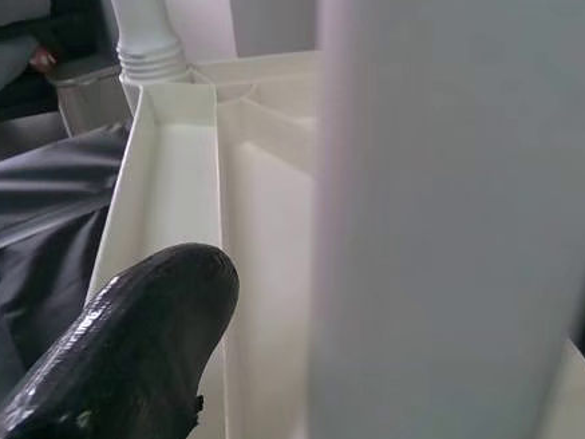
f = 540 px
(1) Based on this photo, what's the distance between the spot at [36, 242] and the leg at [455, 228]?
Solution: ~11.5 in
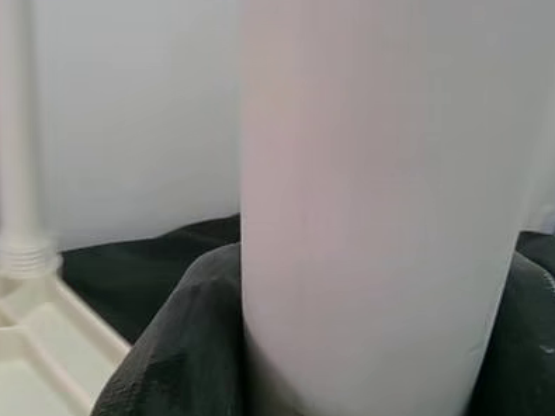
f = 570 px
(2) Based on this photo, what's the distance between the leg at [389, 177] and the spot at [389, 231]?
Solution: ~0.2 in
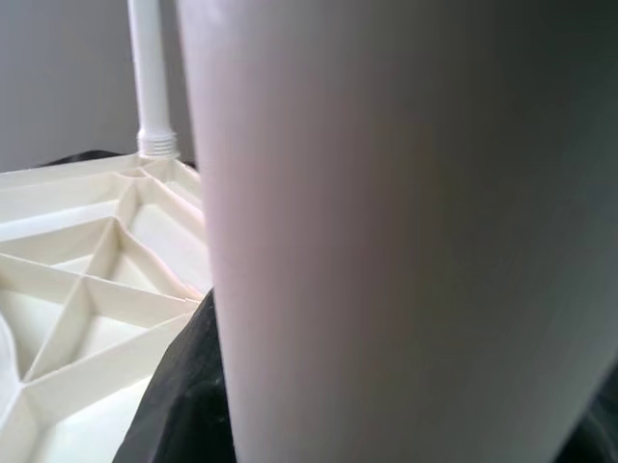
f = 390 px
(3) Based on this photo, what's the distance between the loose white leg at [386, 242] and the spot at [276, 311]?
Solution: ~0.8 in
